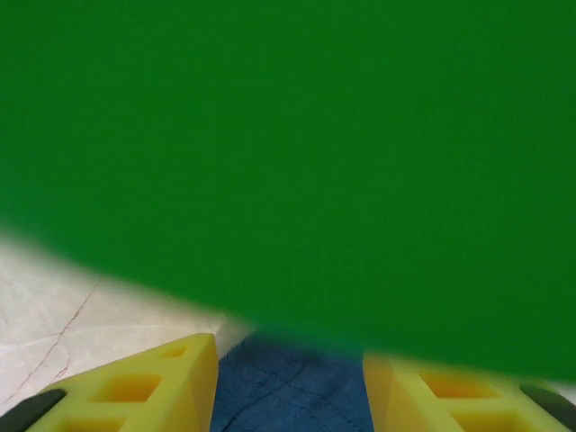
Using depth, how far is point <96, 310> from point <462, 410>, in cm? Close to 9.6 cm.
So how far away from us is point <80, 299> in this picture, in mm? 102 mm, roughly.
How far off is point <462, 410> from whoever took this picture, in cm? Its depth is about 5.7 cm.
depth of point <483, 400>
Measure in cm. I'd estimate 5.8 cm.
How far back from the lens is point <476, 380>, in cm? It's about 6.7 cm away.
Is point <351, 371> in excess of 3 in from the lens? Yes.
